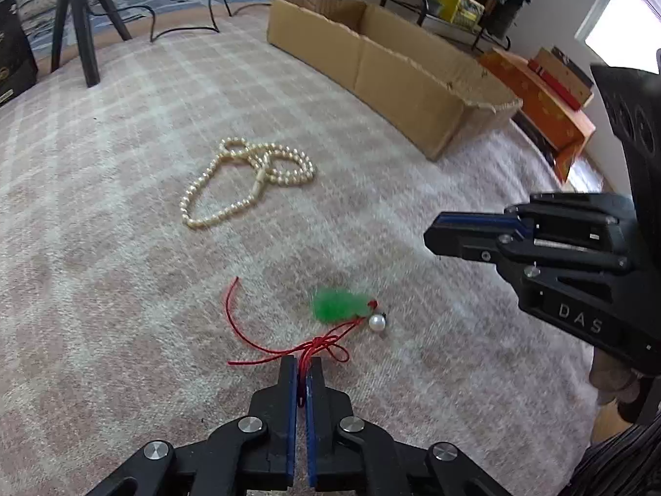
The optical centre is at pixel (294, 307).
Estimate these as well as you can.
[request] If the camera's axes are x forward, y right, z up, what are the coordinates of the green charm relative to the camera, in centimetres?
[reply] (14.7, 1.8, -0.8)
